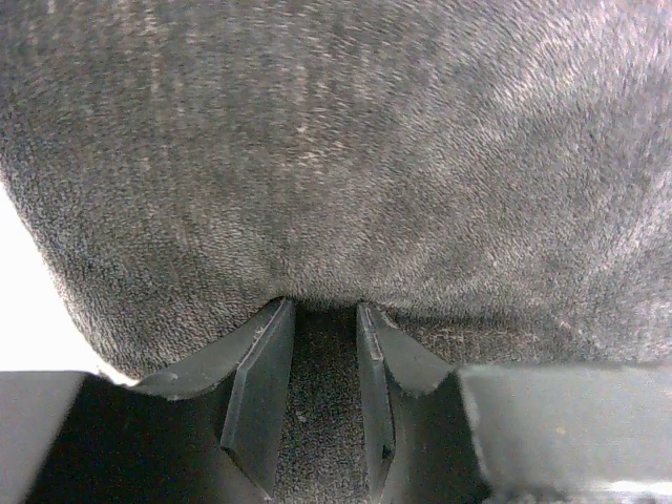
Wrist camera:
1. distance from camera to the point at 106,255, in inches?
4.9 in
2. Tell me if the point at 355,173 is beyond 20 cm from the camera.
no
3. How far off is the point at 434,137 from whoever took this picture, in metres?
0.125 m
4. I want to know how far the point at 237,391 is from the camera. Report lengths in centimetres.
7.5 cm
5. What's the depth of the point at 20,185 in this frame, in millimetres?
116 mm
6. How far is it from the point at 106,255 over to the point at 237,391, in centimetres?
7.8 cm
